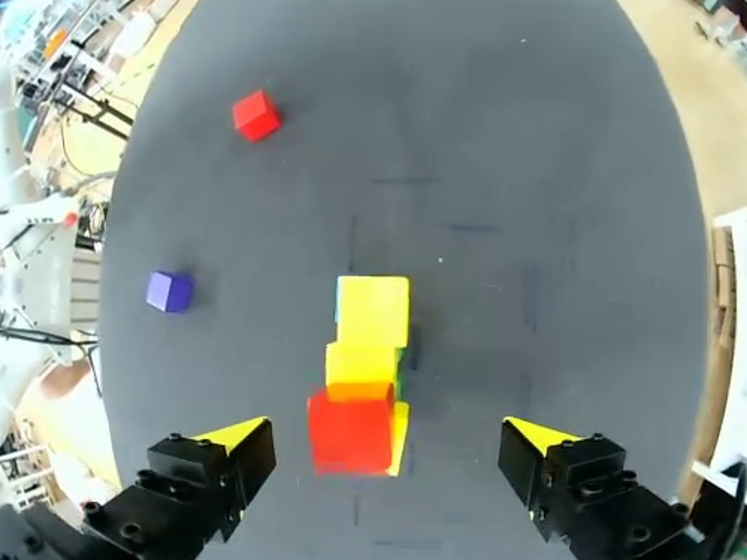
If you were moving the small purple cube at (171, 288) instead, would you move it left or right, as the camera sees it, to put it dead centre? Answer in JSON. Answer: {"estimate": "right"}
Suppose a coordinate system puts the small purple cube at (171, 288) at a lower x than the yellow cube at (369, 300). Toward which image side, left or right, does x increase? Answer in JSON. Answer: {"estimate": "right"}
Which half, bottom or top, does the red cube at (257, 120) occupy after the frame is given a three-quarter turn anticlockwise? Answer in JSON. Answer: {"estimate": "top"}
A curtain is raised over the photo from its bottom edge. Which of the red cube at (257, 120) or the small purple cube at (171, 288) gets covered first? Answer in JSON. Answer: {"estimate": "the small purple cube"}
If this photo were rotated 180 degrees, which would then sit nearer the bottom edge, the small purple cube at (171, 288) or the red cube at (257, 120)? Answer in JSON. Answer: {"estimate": "the red cube"}
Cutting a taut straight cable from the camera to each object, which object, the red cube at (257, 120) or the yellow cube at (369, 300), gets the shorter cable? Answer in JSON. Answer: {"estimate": "the yellow cube"}
